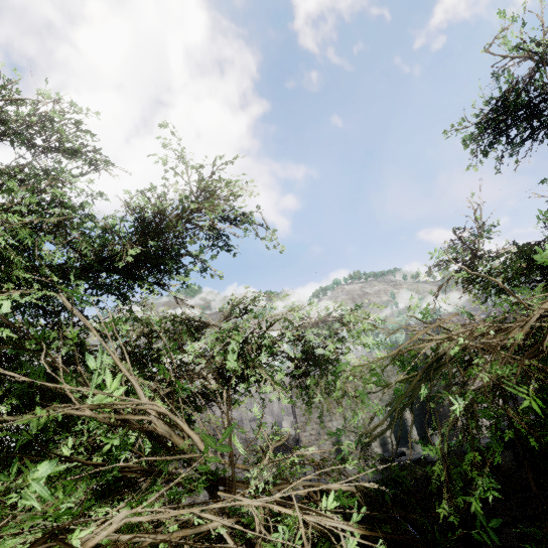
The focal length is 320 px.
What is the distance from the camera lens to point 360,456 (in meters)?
2.01

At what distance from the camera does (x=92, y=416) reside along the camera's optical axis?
5.08ft

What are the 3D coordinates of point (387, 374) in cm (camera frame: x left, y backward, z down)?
(-930, -2578, 823)

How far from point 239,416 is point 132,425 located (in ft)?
248

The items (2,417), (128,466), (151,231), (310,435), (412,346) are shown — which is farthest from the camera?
(310,435)

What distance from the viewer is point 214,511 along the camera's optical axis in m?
1.60

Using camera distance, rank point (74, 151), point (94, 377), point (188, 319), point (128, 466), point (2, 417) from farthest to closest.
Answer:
point (188, 319)
point (74, 151)
point (128, 466)
point (2, 417)
point (94, 377)

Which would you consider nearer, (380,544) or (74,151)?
(380,544)

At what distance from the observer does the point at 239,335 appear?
3.94 m

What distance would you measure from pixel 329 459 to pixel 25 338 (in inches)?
183

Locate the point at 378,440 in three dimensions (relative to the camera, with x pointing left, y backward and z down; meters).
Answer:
(-8.03, -24.21, 12.83)

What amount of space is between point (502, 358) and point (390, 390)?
2715 centimetres

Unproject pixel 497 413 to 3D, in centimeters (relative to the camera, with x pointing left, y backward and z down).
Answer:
(-82, -114, 52)

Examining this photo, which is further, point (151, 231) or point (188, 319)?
point (188, 319)

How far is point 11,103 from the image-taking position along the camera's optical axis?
444 centimetres

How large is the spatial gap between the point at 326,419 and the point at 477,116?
24.6 metres

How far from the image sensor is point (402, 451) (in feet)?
22.7

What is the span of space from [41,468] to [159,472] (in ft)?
3.38

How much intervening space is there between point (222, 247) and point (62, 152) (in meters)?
2.95

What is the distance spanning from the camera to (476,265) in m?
6.51

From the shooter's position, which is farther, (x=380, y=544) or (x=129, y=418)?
(x=129, y=418)

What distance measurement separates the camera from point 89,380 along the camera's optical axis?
4251 mm

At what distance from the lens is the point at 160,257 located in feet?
15.2
